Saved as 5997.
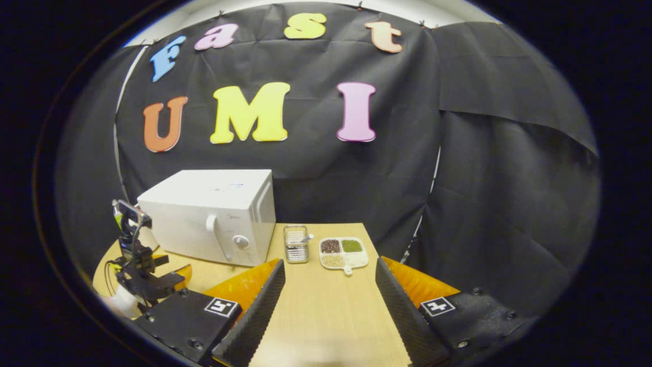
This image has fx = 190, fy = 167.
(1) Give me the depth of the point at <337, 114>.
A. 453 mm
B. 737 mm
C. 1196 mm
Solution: B.
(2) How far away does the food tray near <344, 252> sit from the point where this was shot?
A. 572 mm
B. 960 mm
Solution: A.
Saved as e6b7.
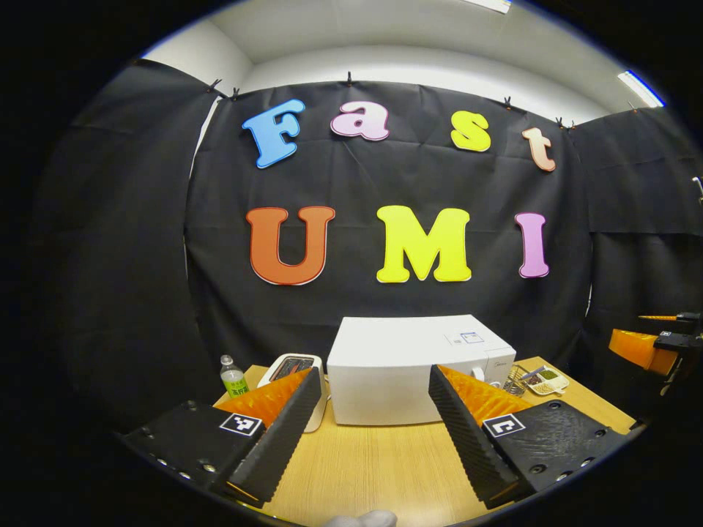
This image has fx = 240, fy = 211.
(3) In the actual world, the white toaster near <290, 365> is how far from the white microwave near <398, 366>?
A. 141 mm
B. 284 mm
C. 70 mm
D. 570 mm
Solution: B.
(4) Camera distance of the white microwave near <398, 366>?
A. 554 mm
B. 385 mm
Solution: B.
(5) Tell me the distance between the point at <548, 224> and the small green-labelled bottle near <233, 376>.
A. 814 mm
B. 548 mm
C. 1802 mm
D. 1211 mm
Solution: D.
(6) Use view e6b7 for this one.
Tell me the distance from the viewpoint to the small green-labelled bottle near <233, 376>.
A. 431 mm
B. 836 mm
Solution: A.
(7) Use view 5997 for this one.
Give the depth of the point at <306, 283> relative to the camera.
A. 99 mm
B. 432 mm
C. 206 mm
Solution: B.
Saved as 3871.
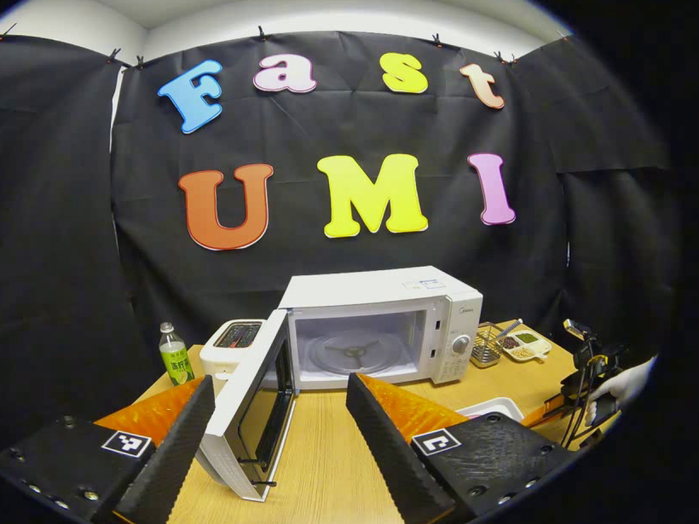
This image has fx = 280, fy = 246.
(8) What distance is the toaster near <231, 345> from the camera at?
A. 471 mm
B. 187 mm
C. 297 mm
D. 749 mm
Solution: A.
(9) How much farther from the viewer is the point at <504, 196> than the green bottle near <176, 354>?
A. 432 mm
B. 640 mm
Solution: A.
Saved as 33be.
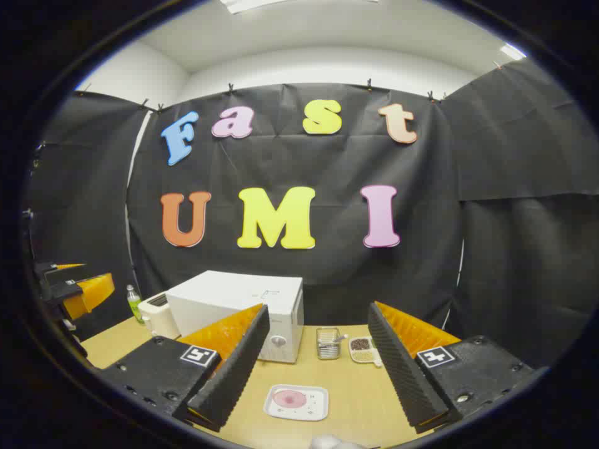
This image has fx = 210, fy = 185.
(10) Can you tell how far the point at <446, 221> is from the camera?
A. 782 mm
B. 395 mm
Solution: A.
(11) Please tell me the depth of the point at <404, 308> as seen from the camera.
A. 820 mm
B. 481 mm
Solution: A.
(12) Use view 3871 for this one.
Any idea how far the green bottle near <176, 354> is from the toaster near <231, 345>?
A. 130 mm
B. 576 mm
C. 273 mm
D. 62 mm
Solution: A.
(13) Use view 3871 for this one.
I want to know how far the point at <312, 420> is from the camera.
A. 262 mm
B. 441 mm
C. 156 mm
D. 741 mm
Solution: B.
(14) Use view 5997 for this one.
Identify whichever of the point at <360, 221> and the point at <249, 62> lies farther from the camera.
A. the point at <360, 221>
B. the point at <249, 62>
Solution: A.
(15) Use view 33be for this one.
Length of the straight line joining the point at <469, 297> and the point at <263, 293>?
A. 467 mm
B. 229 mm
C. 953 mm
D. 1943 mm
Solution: C.
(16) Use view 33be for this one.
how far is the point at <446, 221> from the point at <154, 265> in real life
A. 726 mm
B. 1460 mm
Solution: B.
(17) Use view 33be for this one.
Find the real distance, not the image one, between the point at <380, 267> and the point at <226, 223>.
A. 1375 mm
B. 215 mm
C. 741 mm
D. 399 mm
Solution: C.
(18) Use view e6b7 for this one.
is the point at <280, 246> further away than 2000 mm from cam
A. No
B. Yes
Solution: A.
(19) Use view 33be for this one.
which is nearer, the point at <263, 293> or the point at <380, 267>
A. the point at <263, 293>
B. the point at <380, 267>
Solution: A.
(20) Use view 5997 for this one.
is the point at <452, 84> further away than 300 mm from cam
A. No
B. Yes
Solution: B.
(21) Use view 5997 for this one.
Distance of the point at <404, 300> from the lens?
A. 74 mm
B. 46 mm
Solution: A.
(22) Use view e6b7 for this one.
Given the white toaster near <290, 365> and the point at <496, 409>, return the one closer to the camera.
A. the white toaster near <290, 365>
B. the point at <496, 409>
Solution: B.
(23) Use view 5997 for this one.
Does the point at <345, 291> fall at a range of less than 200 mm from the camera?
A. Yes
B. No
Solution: B.
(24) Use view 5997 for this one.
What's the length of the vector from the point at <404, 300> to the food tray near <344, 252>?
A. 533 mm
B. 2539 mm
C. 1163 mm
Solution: A.
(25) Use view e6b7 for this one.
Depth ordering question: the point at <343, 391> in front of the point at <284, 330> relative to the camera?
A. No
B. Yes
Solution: B.
